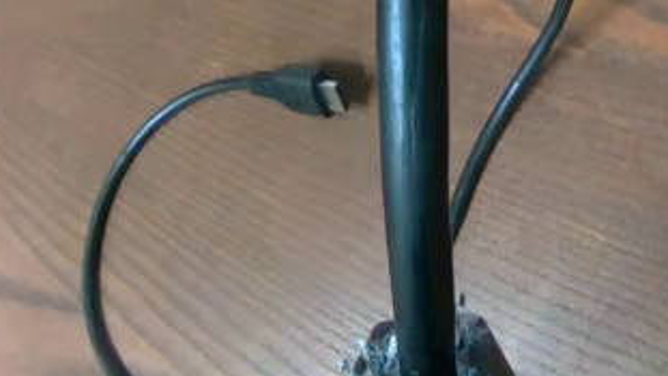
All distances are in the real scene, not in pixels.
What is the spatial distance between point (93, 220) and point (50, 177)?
0.044 meters

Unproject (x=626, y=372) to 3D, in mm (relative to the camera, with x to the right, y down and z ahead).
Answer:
(94, 59, 217)

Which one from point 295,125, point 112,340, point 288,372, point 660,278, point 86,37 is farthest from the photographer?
point 86,37

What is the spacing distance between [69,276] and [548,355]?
0.235 m

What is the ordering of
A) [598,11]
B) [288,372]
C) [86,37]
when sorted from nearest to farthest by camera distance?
[598,11]
[288,372]
[86,37]

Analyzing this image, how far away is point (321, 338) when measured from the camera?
0.278m

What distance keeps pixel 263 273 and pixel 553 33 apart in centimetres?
15.2

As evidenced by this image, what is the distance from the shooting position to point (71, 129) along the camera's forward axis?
0.377m

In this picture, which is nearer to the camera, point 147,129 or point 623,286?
point 623,286

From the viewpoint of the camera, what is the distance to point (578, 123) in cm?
23.9

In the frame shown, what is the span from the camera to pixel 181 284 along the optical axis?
0.319m

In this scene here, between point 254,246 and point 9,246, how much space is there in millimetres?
157

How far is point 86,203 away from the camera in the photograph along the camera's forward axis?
0.360 m

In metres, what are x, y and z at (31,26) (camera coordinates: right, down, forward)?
(-0.171, -0.093, 0.413)

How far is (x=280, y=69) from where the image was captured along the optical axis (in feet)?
1.010

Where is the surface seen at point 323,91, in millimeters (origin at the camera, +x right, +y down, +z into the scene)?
(-4, -40, 289)

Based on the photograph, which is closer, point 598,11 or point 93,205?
point 598,11

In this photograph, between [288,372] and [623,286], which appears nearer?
[623,286]

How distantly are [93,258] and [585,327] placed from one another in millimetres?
233

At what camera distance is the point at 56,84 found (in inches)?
15.42

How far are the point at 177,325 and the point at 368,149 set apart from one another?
0.380 feet

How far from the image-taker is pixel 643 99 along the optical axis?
0.228m

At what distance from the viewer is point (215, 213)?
1.039 ft
